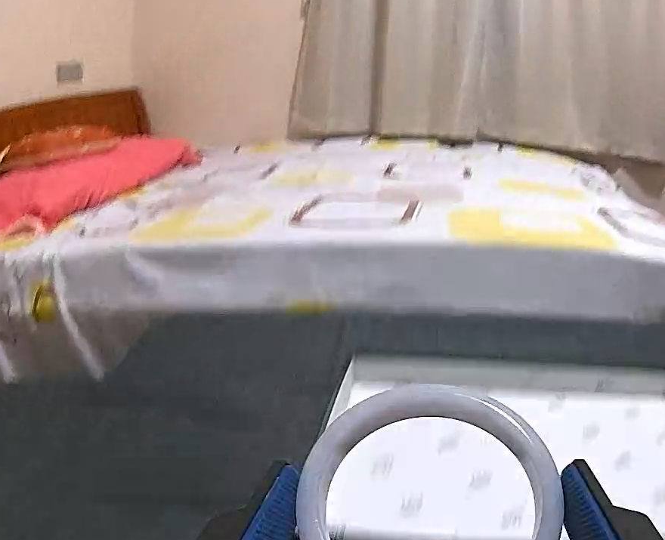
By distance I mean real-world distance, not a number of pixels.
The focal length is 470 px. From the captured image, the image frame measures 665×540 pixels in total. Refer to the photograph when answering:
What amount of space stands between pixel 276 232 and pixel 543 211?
1.554 ft

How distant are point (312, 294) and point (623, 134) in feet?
5.614

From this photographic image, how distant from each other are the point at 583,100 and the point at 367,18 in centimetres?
96.0

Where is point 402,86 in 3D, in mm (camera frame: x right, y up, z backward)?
(254, 767, -1816)

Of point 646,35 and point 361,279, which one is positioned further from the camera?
point 646,35

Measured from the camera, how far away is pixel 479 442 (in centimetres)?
34.8

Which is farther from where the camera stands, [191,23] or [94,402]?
[191,23]

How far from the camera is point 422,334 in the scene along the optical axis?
0.562 m

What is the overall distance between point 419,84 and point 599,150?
80.6cm

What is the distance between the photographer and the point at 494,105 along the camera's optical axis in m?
1.786

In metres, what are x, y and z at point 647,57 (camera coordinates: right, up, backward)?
(1.260, 0.996, -1.521)

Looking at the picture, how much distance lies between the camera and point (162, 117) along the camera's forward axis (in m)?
2.161

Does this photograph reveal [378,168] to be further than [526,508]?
Yes

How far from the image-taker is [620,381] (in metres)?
0.376

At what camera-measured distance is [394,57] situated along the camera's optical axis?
177.5 centimetres

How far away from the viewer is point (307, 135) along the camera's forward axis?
2.007m

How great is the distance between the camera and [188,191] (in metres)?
1.187

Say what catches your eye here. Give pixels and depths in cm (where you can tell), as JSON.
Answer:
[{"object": "dark counter", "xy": [54, 469], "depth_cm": 35.2}, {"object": "pale bangle", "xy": [429, 507]}, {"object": "white-lined tray", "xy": [658, 461], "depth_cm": 29.2}]
